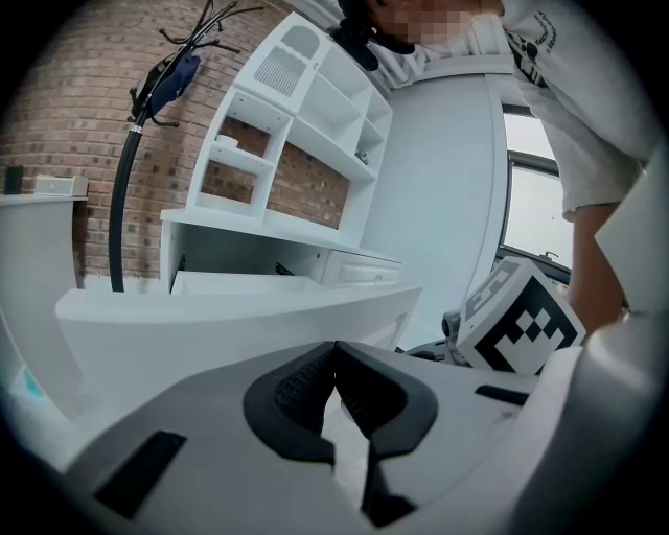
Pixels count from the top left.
* **closer one (the spot at pixel column 230, row 268, the spot at pixel column 432, row 310):** The spot at pixel column 230, row 268.
* **closer one (the spot at pixel column 303, row 285, the spot at pixel column 414, row 132):** The spot at pixel column 303, row 285.
* **closer one (the spot at pixel column 293, row 200, the spot at pixel column 229, row 131):** The spot at pixel column 229, row 131.
* **depth of the spot at pixel column 258, row 268:** 869 millimetres.
* **line length the spot at pixel column 229, row 131 to the spot at pixel column 230, row 268:** 755 millimetres.
